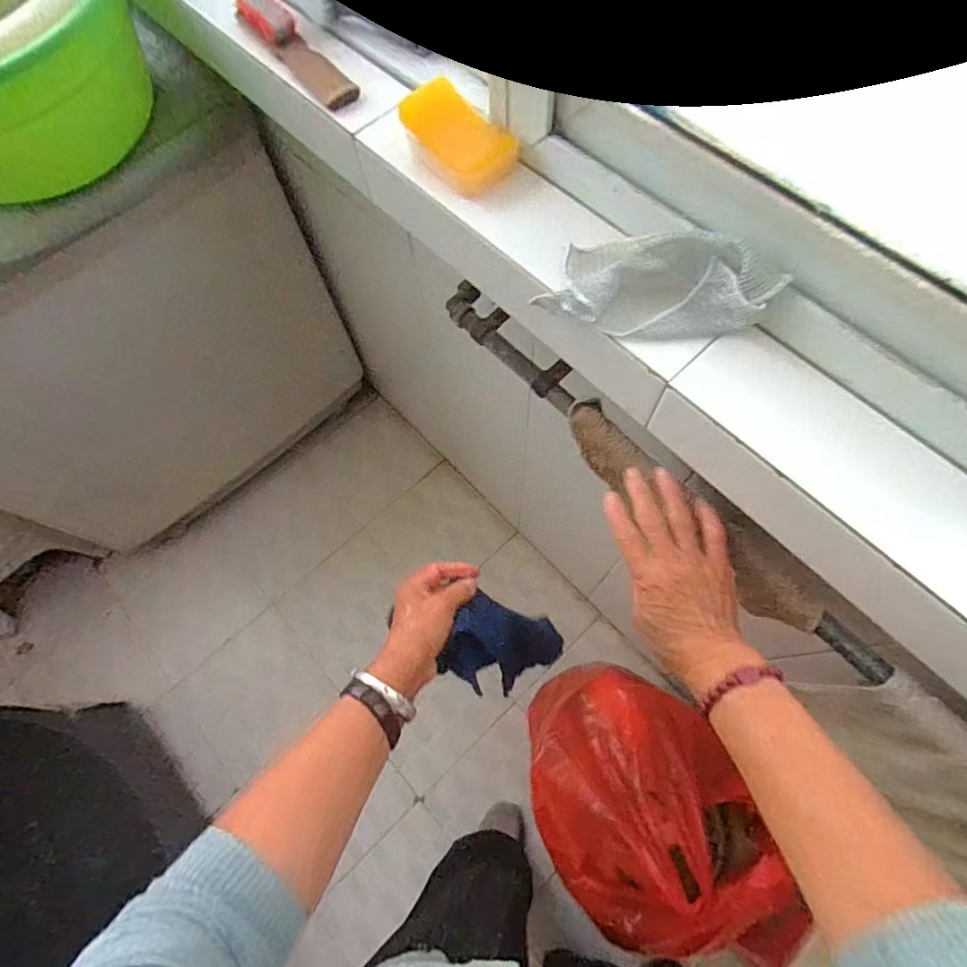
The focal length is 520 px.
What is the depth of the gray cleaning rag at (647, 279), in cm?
39.4
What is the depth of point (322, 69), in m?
0.509
